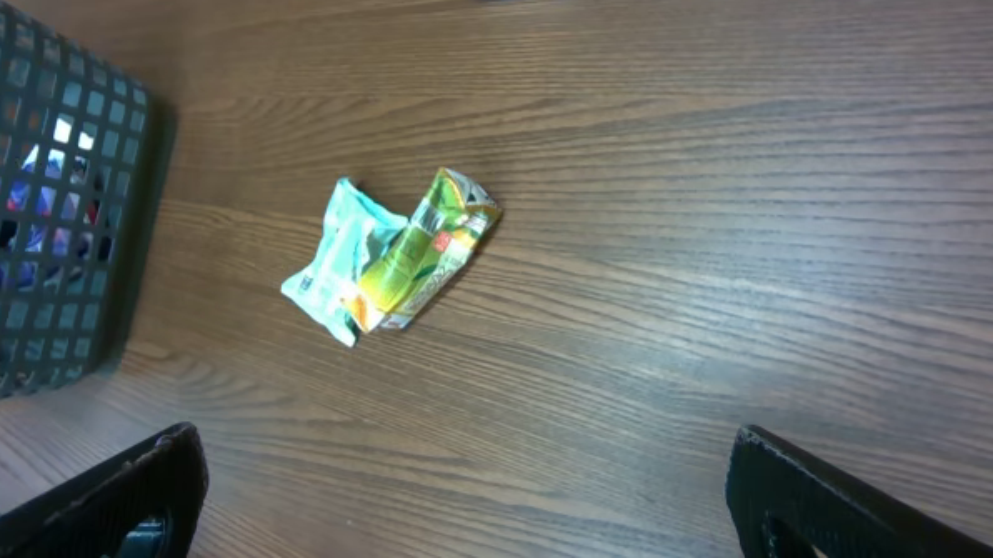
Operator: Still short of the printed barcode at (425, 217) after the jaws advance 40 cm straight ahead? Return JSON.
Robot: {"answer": false}
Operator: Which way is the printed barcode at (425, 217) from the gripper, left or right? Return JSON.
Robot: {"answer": "left"}
